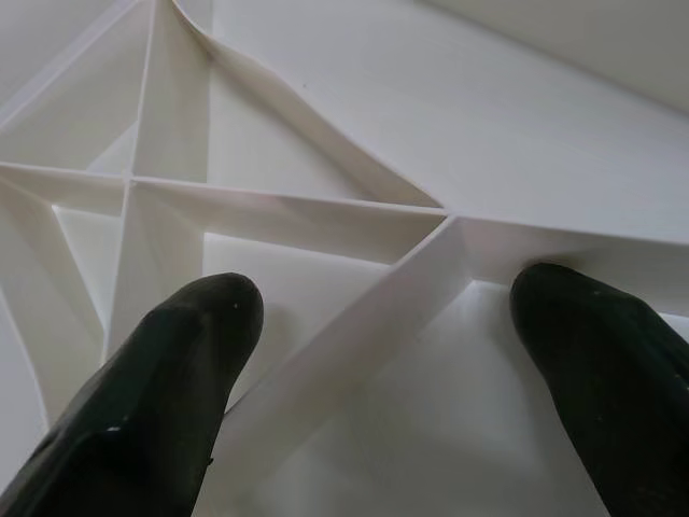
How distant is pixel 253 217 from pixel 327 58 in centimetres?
6.8

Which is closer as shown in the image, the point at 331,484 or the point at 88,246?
the point at 331,484

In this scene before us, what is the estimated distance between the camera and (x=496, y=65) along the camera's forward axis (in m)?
0.127

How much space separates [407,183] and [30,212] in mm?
142

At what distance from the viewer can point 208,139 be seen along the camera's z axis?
15.7cm

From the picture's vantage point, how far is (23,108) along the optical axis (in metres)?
0.157

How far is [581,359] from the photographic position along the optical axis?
0.235 feet

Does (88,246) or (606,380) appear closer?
(606,380)

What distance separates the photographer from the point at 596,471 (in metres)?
0.069

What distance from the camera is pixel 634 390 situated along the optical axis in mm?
61

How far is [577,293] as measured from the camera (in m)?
0.076

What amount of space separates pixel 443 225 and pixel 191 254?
8.2 centimetres

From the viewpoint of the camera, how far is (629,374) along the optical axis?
0.203ft

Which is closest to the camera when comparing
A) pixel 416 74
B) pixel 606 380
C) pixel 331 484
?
pixel 606 380

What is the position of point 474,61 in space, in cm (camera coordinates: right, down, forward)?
(3.9, -5.9, 13.0)

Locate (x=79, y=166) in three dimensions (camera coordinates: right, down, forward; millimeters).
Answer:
(-103, -35, 164)

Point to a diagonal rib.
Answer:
(366, 323)

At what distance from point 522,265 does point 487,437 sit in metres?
0.039
